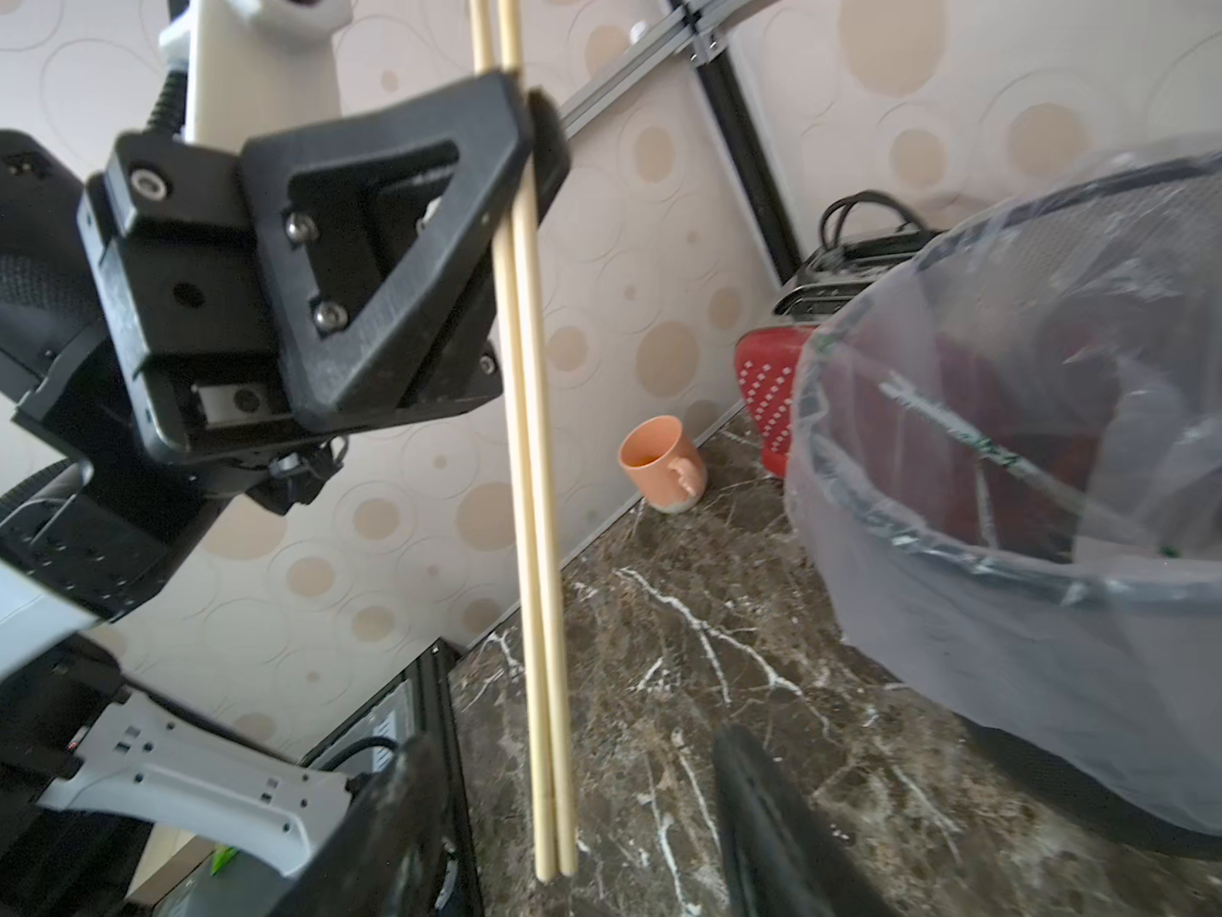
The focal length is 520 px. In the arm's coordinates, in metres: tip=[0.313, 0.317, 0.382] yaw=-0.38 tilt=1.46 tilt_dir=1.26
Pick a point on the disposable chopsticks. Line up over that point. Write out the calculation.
Disposable chopsticks: pixel (534, 482)
Going straight down, the gripper lands: below the picture
Error right in the picture ≈ 0.006 m
Error up in the picture ≈ 0.042 m
Picture right, in the arm's axes = (cos(yaw), sin(yaw)) = (cos(-0.38), sin(-0.38)) = (0.929, -0.371)
Picture up, in the arm's axes = (-sin(yaw), cos(yaw)) = (0.371, 0.929)
Move = error right × picture right + error up × picture up = 0.006 × (0.929, -0.371) + 0.042 × (0.371, 0.929) = (0.021, 0.037) m
Goal = tip + move = (0.313, 0.317) + (0.021, 0.037) = (0.334, 0.354) m
Distance to move = √(0.021² + 0.037²) = 0.043 m
Lined up already (within 0.02 m)? 0.043 ≥ 0.02, so no
